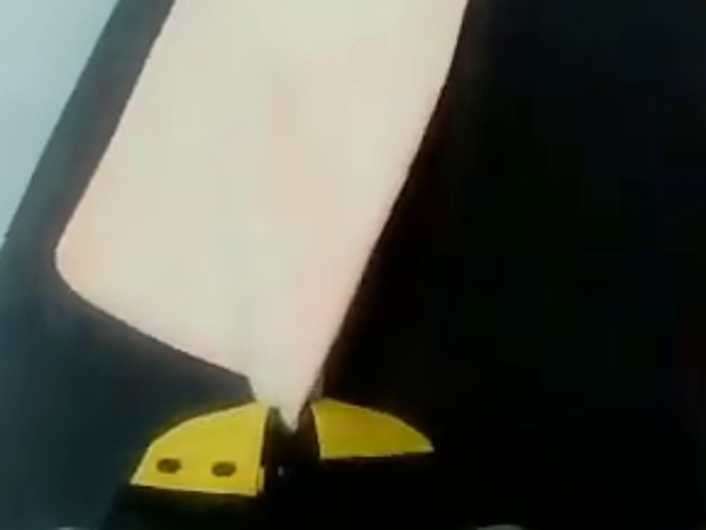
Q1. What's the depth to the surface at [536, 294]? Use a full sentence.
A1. The estimated depth of the surface at [536, 294] from the camera is 0.144 metres.

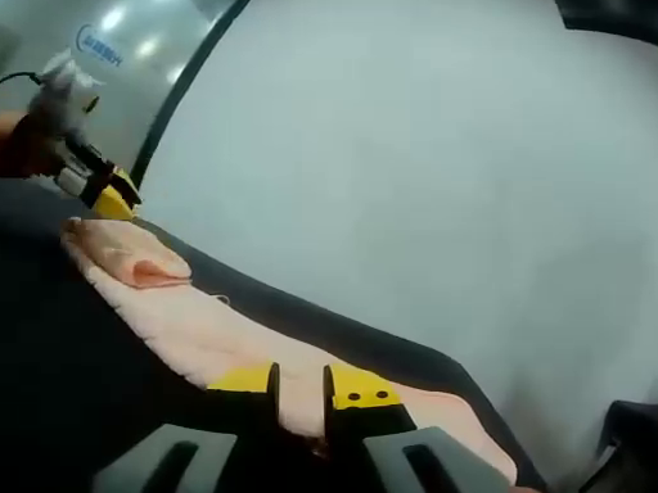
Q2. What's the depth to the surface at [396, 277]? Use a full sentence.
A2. The estimated depth of the surface at [396, 277] from the camera is 0.629 metres.

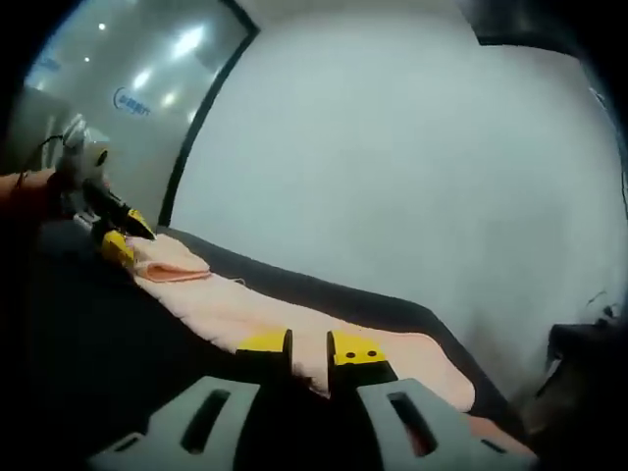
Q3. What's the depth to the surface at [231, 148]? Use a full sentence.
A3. The estimated depth of the surface at [231, 148] from the camera is 0.850 metres.

